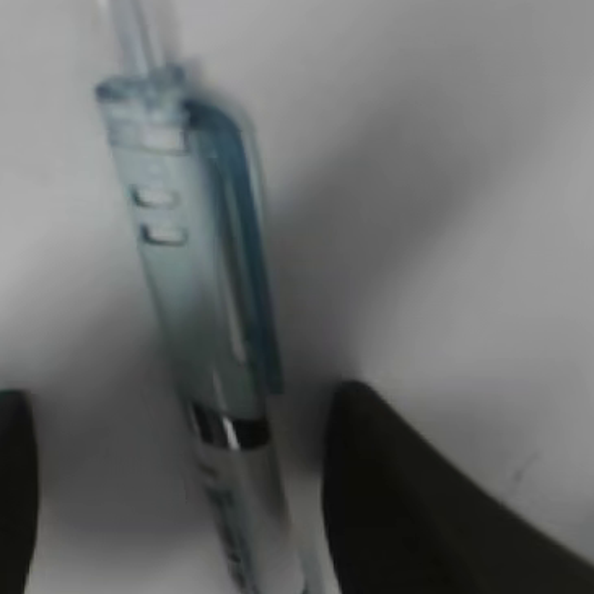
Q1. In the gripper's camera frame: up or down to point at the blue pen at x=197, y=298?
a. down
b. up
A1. b

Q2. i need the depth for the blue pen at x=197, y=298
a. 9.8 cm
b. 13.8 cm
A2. a

